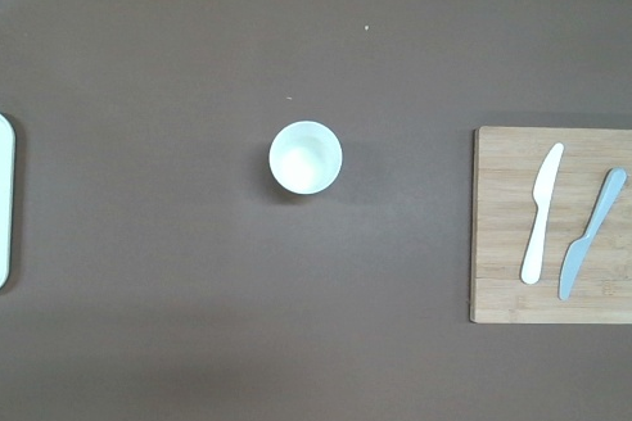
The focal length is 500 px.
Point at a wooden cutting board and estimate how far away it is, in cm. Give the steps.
Position in the image: (624, 285)
Edges: (592, 130), (592, 321)
Size in the image = 321 - 130 = 191 px
True size ≈ 23.5 cm
Distance from the camera = focal length * true size / size in the image = 500 * 23.5 / 191 = 61.5 cm
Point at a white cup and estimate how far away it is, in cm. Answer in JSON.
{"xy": [305, 153], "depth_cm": 58.4}
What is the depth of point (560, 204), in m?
0.602
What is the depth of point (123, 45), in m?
0.589
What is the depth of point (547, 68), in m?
0.609
